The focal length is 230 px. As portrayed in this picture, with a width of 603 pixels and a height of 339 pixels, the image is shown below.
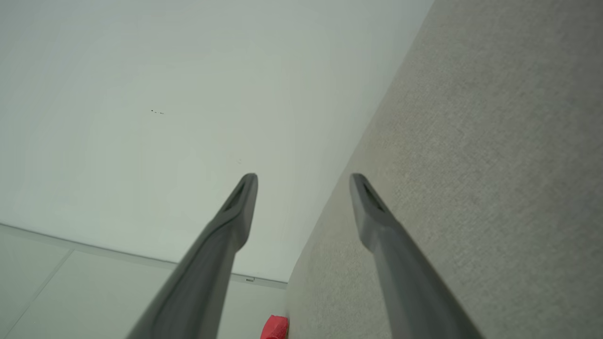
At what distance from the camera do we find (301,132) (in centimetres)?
66.2

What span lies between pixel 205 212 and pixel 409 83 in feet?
2.652

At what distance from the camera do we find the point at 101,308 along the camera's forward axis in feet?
2.466

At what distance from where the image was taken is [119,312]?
0.760 meters

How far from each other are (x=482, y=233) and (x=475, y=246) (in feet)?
0.038

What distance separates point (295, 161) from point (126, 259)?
834 mm

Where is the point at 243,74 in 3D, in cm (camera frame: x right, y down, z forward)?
(-14.5, -23.2, 58.3)

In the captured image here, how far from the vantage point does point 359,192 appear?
3.68 inches

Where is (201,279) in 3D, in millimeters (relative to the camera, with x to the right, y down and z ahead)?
(-27, 32, 63)

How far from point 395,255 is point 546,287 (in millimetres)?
126

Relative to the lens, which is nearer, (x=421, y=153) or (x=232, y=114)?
(x=421, y=153)

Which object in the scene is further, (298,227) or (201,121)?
(298,227)

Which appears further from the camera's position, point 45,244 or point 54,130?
point 45,244

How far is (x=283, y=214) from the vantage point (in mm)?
855

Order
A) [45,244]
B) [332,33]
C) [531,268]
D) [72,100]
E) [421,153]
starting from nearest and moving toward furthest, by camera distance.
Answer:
[531,268], [421,153], [332,33], [72,100], [45,244]

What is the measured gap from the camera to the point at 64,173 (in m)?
0.781

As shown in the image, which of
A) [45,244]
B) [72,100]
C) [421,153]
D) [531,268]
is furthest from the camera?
[45,244]

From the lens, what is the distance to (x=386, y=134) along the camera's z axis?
0.340 m

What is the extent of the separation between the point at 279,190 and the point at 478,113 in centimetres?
65.4

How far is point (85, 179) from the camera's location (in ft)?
2.613

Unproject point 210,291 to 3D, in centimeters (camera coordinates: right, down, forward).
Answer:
(-2.5, 3.5, 6.3)

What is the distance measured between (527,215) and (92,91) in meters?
0.893

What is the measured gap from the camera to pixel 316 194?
0.789m
